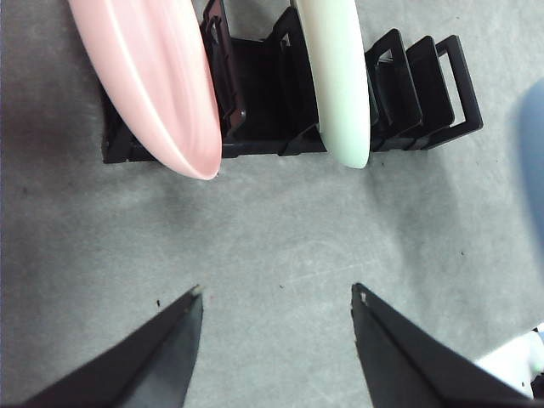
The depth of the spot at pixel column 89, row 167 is 29.3 centimeters.
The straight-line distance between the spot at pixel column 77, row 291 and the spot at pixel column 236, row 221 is 13.5 centimeters.
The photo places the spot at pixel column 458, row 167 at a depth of 53.9 centimeters.
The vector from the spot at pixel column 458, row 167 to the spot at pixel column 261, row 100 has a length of 31.5 centimeters.
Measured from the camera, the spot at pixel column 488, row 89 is 62.7 centimeters away.
